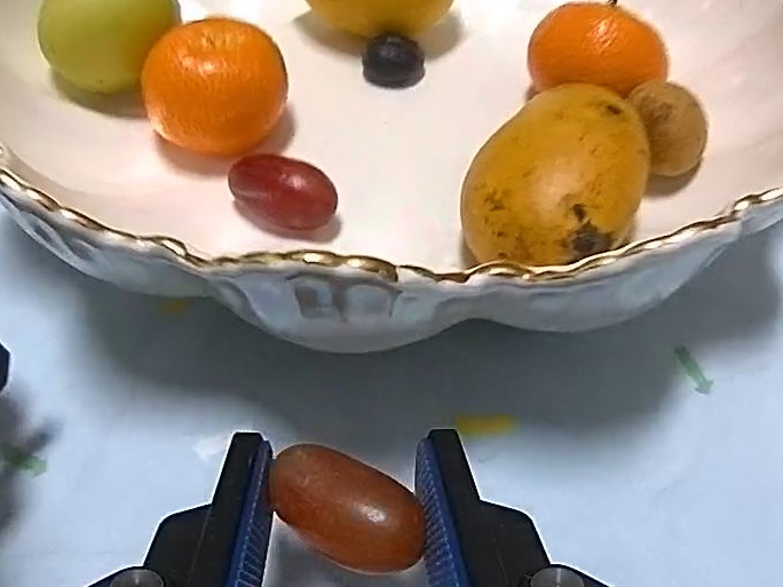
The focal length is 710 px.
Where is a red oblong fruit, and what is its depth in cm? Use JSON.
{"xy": [290, 195], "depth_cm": 18.7}
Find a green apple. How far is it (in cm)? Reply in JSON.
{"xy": [105, 8], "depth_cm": 20.1}
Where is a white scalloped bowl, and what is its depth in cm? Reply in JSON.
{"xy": [329, 277], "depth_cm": 10.7}
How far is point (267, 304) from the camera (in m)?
0.121
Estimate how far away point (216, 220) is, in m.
0.199
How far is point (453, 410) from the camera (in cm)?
16.6
